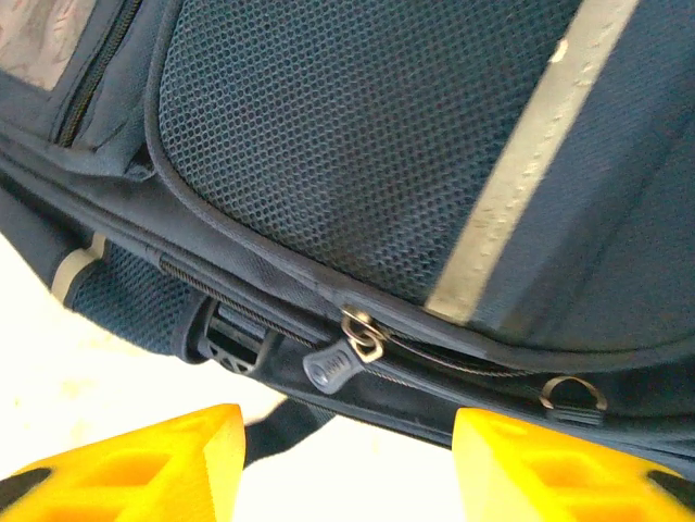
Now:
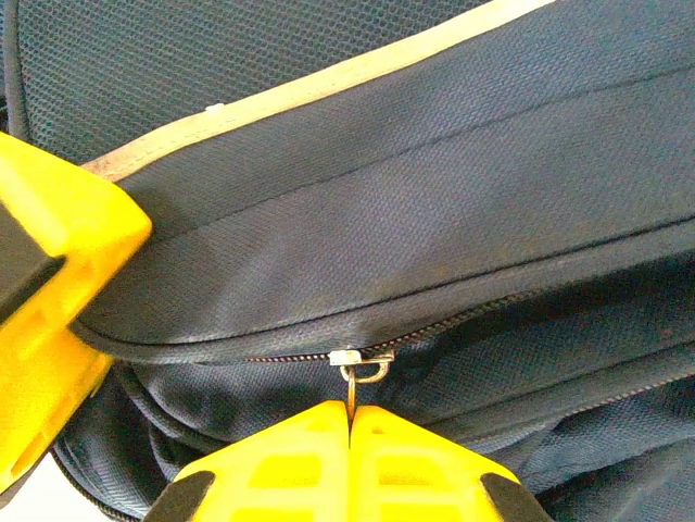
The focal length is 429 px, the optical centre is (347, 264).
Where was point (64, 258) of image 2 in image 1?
moved
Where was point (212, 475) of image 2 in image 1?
on the gripper
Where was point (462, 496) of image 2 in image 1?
on the gripper
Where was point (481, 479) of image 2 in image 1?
on the gripper
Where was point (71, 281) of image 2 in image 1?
moved
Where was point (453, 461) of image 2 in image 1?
on the gripper
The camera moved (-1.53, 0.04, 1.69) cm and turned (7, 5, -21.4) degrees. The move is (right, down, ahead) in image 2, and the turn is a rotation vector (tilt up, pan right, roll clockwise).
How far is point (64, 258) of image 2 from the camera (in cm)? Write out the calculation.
Match in image 1: it moved, so can't triangulate
Depth by eye: about 7.0 cm
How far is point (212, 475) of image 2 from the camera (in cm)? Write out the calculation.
Match in image 1: it moves with the camera, so can't triangulate
Depth by eye: about 6.3 cm
